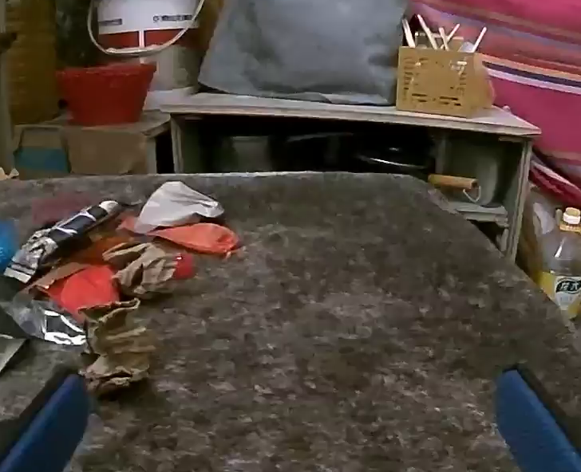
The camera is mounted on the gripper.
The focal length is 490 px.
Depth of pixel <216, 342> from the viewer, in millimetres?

The camera sees pixel <216, 342> at a depth of 313 millimetres.

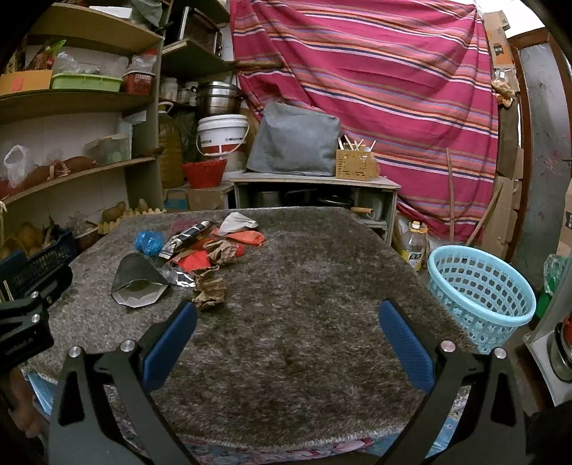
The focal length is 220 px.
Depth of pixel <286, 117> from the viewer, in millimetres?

The camera sees pixel <286, 117> at a depth of 963 millimetres.

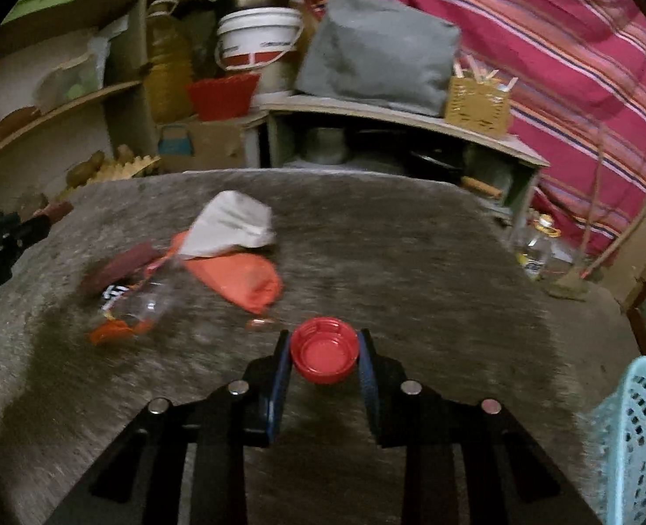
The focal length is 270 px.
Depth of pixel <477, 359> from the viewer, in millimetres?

The camera sees pixel <477, 359> at a depth of 159 millimetres.

